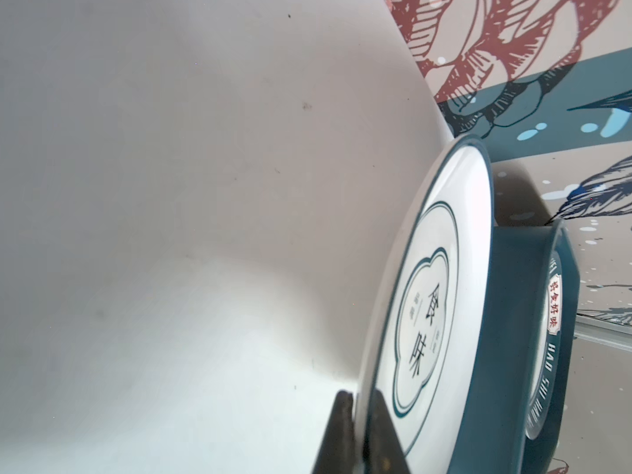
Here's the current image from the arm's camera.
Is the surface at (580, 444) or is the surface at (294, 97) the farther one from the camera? surface at (580, 444)
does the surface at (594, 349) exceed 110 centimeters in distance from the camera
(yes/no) no
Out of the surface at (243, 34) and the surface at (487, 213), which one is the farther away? surface at (487, 213)
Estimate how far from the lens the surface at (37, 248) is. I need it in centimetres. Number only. 8.5
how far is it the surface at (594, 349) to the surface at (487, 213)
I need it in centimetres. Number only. 65.9
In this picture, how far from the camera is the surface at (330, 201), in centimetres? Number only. 14.6
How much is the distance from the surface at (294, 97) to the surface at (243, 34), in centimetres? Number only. 2.6
